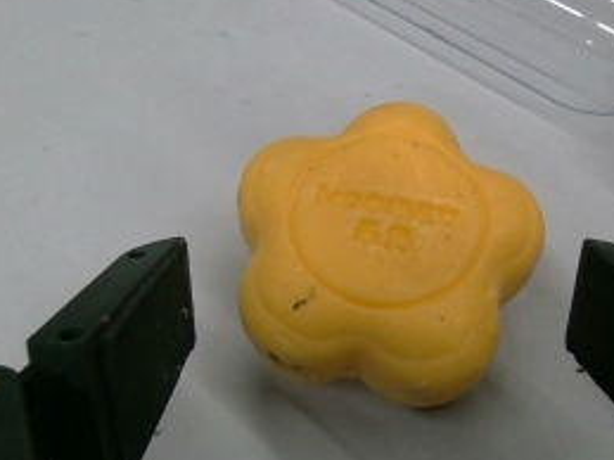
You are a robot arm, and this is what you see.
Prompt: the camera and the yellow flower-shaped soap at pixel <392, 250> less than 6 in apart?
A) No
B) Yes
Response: B

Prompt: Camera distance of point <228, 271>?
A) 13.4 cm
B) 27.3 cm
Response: A

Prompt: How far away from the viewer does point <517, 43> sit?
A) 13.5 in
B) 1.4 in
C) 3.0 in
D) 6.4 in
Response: D

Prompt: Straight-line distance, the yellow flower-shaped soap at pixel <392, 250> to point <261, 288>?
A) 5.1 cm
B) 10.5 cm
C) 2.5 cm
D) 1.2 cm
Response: C

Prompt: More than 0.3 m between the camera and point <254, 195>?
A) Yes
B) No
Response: B

